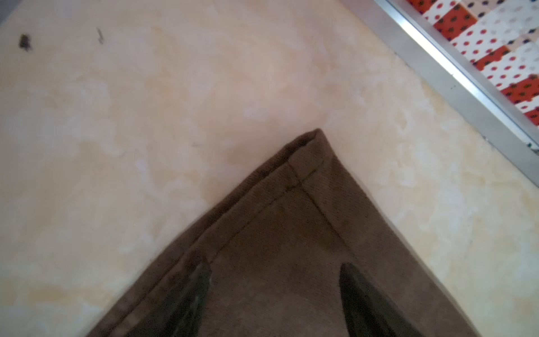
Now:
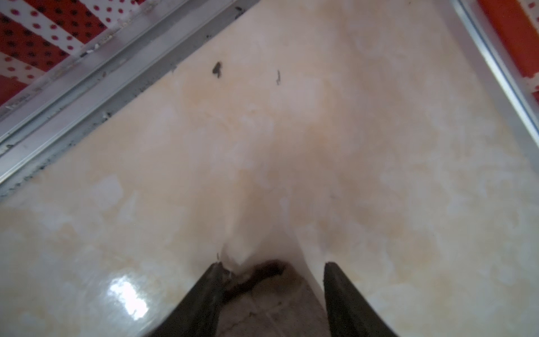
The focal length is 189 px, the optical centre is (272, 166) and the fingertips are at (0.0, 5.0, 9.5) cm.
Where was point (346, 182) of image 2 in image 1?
[206, 126]
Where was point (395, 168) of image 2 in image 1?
[258, 100]
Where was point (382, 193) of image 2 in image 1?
[249, 128]
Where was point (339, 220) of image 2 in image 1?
[209, 167]
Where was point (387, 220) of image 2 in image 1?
[262, 153]
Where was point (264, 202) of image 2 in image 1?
[119, 168]
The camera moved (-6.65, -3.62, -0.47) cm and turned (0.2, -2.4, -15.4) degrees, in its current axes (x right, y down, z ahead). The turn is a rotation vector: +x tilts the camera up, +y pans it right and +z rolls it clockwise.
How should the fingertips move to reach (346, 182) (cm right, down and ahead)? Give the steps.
Same point in image 1: (206, 126)
Lens distortion: small
Without the rotation = (206, 126) rotated by (-0.2, 2.4, 15.4) degrees = (227, 112)
Disparity in x = 227 − 346 = -119 px
Pixels from centre = 227 − 272 = -45 px
Depth = (focal length × move right − pixels from centre × move ahead) / disparity = (189 × (-6.65) − (-45) × (-0.47)) / (-119) = (-1256.85 − 21.15) / (-119) = -1278 / (-119) = 10.7 cm
Right of the camera = (x − centre x) × depth / focal length = (346 − 272) × 10.7 / 189 = 4.2 cm
Down from the camera = (y − centre y) × depth / focal length = (182 − 166) × 10.7 / 189 = 0.9 cm
From the fingertips = (right, down, depth) − fingertips = (4.2, 0.9, 10.7) − (0.0, 5.0, 9.5) = (4.2, -4.1, 1.2) cm
Would closing now pinch that exact spot? no
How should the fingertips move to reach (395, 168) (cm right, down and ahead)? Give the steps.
Same point in image 1: (258, 100)
Lens distortion: small
Without the rotation = (258, 100) rotated by (-0.2, 2.4, 15.4) degrees = (284, 100)
Disparity in x = 284 − 395 = -111 px
Pixels from centre = 284 − 272 = 12 px
Depth = (focal length × move right − pixels from centre × move ahead) / disparity = (189 × (-6.65) − 12 × (-0.47)) / (-111) = (-1256.85 − (-5.64)) / (-111) = -1251.21 / (-111) = 11.3 cm
Right of the camera = (x − centre x) × depth / focal length = (395 − 272) × 11.3 / 189 = 7.4 cm
Down from the camera = (y − centre y) × depth / focal length = (168 − 166) × 11.3 / 189 = 0.1 cm
From the fingertips = (right, down, depth) − fingertips = (7.4, 0.1, 11.3) − (0.0, 5.0, 9.5) = (7.4, -4.9, 1.8) cm
Would closing now pinch that exact spot? no
